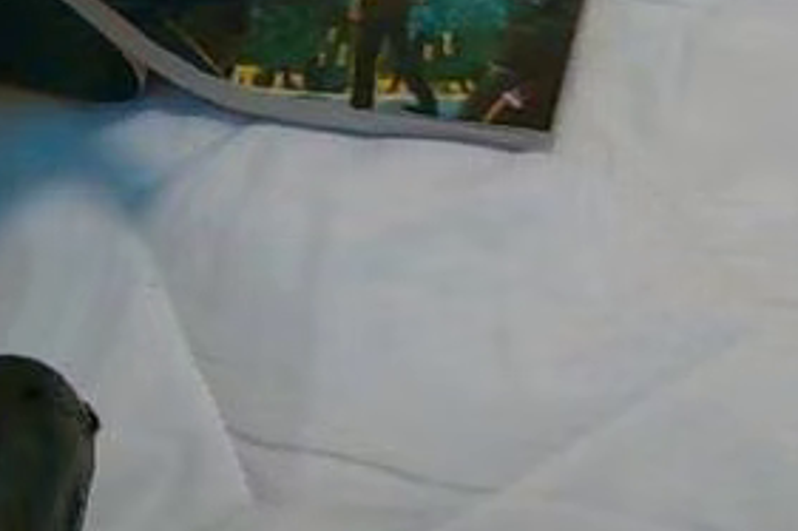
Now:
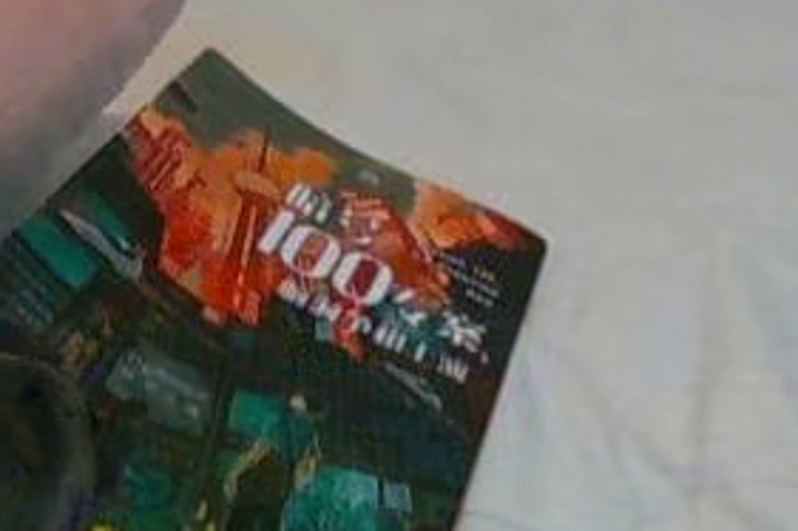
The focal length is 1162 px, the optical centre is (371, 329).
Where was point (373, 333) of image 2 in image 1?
out of view
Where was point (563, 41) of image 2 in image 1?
out of view
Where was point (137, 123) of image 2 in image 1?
out of view
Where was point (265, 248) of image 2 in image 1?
out of view
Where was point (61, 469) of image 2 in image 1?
on the gripper
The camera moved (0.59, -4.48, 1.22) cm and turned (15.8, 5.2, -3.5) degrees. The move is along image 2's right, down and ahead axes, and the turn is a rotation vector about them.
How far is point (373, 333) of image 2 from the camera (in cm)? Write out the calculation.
Match in image 1: out of view, so can't triangulate
Depth by eye ≈ 35.7 cm
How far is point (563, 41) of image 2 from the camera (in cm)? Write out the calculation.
Match in image 1: out of view, so can't triangulate
Depth by eye ≈ 61.5 cm
